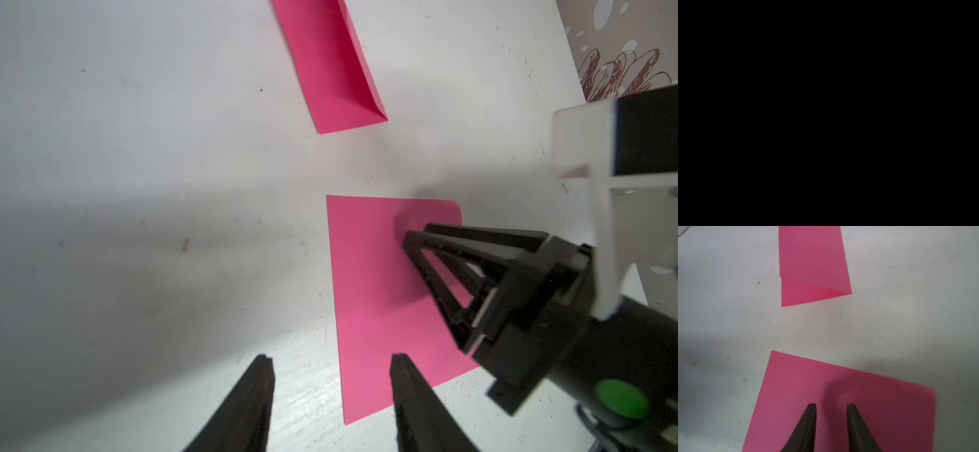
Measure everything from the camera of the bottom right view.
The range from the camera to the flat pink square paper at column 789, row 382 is 4.8 inches.
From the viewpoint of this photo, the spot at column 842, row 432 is 4.1 inches away.
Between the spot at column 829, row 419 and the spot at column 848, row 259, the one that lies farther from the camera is the spot at column 848, row 259.
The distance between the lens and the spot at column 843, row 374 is 4.5 inches.
